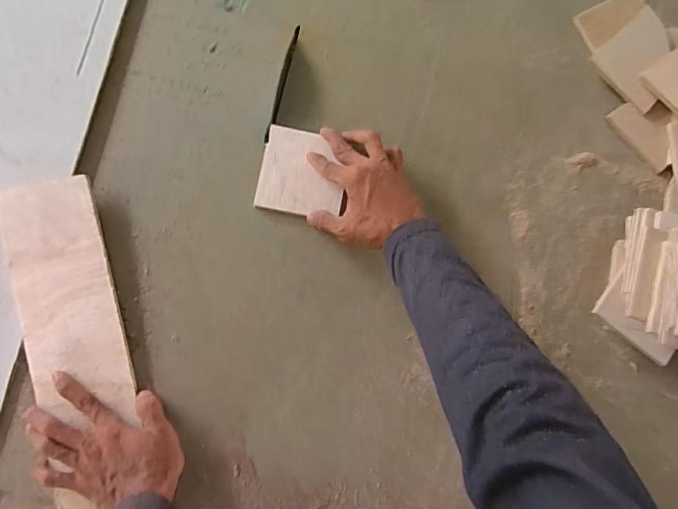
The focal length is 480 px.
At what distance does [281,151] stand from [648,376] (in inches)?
20.58

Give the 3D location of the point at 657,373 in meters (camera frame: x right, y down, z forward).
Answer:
(0.392, 0.147, 0.567)

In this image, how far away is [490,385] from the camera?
0.371m

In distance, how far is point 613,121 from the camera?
0.605 meters

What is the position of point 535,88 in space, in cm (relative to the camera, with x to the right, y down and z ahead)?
(25.4, -21.3, 61.1)

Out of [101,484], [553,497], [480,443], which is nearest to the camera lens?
[553,497]

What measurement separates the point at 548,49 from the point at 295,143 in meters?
0.353

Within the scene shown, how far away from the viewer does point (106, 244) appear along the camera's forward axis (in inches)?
21.99

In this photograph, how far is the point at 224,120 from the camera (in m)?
0.586

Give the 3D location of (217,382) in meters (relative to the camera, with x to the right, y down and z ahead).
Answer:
(-0.137, 0.147, 0.548)

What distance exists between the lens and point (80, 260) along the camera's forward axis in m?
0.538

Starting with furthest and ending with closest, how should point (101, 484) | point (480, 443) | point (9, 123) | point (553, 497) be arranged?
point (9, 123)
point (101, 484)
point (480, 443)
point (553, 497)

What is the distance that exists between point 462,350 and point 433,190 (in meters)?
0.251

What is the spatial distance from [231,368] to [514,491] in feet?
1.097

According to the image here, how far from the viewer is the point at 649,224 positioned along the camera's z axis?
519mm

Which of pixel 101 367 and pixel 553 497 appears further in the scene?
pixel 101 367

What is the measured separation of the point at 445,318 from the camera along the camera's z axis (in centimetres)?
42.3

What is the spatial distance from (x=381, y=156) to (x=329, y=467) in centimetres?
35.8

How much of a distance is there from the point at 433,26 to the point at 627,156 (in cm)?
29.8

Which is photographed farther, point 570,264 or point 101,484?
point 570,264

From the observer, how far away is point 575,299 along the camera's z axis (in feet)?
1.889

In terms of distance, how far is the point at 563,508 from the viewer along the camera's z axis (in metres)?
0.282
